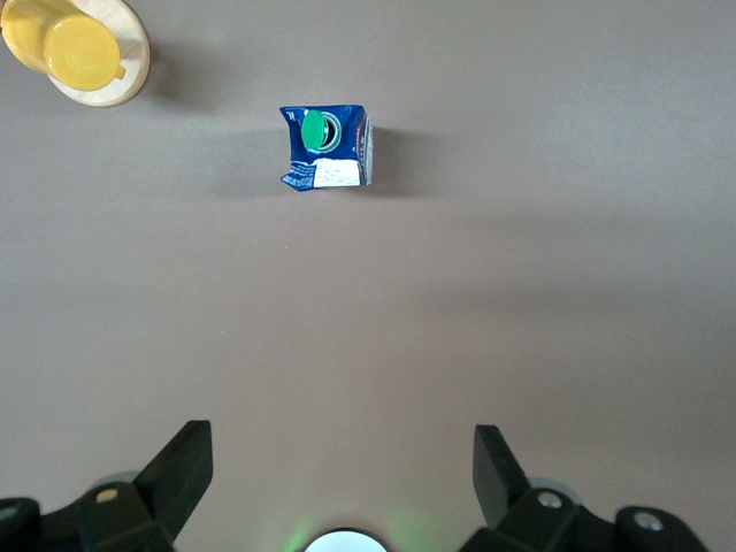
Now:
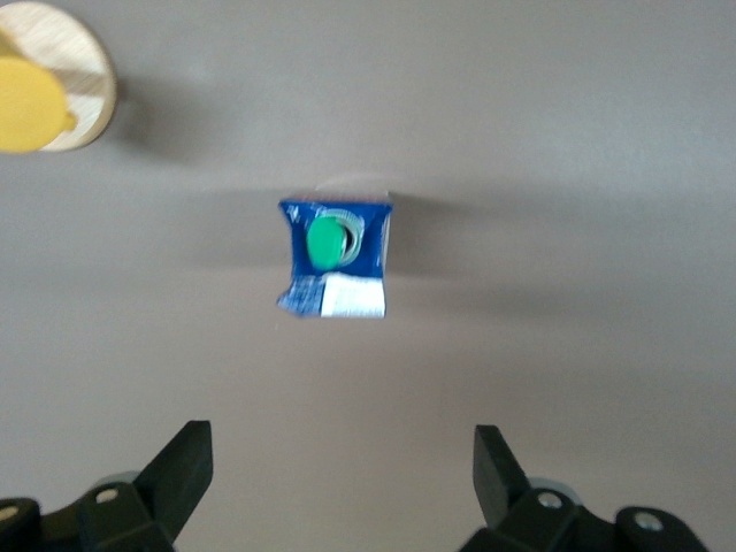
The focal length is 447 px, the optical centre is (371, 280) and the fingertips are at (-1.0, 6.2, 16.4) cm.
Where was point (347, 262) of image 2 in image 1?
[331, 149]
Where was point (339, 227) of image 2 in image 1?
[323, 118]
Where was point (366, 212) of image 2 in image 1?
[344, 111]
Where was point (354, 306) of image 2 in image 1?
[337, 180]
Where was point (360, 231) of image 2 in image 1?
[340, 126]
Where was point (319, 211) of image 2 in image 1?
[309, 111]
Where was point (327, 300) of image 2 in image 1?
[317, 179]
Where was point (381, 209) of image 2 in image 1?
[355, 108]
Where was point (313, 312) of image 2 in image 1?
[308, 186]
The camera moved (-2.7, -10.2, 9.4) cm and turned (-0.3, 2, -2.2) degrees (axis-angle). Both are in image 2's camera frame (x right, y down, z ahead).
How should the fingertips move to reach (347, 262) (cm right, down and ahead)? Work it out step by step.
In image 1: (331, 149)
Lens distortion: small
Corrected for the turn = (331, 149) rotated by (0.3, -2, 2.2) degrees = (320, 144)
Disparity in y = 144 − 262 = -118 px
Pixels from centre = 144 − 280 = -136 px
Depth = (focal length × move down − pixels from centre × move ahead) ÷ disparity = (447 × (-10.2) − (-136) × 9.4) ÷ (-118) = (-4559.4 − (-1278.4)) ÷ (-118) = -3281 ÷ (-118) = 27.8 cm
Right of the camera = (x − centre x) × depth ÷ focal length = (347 − 371) × 27.8 ÷ 447 = -1.5 cm
Down from the camera = (y − centre y) × depth ÷ focal length = (262 − 280) × 27.8 ÷ 447 = -1.1 cm
Offset = (right, down, depth) − fingertips = (-1.5, -1.1, 27.8) − (-1.0, 6.2, 16.4) = (-0.5, -7.3, 11.4) cm
Would the fingertips close on that exact spot? no
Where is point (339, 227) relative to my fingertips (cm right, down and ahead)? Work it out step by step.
In image 1: (323, 118)
Lens distortion: small
Corrected for the turn = (323, 118) rotated by (0.3, -2, 2.2) degrees = (313, 113)
Disparity in y = 113 − 227 = -114 px
Pixels from centre = 113 − 280 = -167 px
Depth = (focal length × move down − pixels from centre × move ahead) ÷ disparity = (447 × (-10.2) − (-167) × 9.4) ÷ (-114) = (-4559.4 − (-1569.8)) ÷ (-114) = -2989.6 ÷ (-114) = 26.2 cm
Right of the camera = (x − centre x) × depth ÷ focal length = (339 − 371) × 26.2 ÷ 447 = -1.9 cm
Down from the camera = (y − centre y) × depth ÷ focal length = (227 − 280) × 26.2 ÷ 447 = -3.1 cm
Offset = (right, down, depth) − fingertips = (-1.9, -3.1, 26.2) − (-1.0, 6.2, 16.4) = (-0.9, -9.3, 9.8) cm
Would the fingertips close on that exact spot? no
